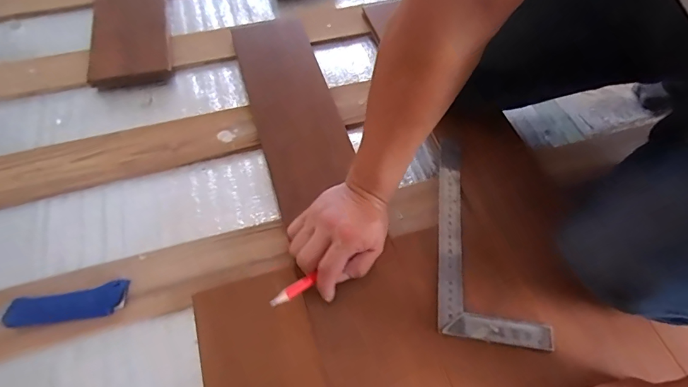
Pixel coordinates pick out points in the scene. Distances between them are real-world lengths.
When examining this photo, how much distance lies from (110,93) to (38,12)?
0.28 m

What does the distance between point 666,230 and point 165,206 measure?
573 millimetres

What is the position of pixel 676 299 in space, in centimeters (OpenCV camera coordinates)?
(30.9, 9.8, 39.5)

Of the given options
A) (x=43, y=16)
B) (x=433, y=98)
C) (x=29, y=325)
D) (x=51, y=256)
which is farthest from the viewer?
(x=43, y=16)

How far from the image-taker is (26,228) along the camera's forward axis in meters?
0.54

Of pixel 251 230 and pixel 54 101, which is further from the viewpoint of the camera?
pixel 54 101

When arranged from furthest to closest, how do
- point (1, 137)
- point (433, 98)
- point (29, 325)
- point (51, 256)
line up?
1. point (1, 137)
2. point (51, 256)
3. point (29, 325)
4. point (433, 98)

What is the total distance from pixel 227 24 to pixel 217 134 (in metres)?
0.27

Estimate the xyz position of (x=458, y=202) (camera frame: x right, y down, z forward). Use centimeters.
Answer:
(15.3, 1.1, 55.5)

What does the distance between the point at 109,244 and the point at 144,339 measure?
0.14 meters

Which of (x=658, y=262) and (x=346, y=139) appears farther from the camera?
(x=346, y=139)

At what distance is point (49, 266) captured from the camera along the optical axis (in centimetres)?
52.1

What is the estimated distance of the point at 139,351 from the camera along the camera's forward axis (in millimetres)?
461

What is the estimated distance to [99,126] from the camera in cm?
61.3

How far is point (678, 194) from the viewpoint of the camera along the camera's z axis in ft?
1.33

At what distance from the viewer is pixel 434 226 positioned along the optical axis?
55.4cm

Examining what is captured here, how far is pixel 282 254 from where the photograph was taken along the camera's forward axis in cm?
51.7

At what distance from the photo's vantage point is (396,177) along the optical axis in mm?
480

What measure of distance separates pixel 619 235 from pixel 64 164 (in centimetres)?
70.0

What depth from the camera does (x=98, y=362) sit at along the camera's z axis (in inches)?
17.77

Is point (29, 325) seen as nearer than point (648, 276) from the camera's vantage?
No

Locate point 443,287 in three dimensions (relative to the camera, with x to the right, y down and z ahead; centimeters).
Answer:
(11.6, 11.0, 49.0)

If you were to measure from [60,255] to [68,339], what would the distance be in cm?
12.3
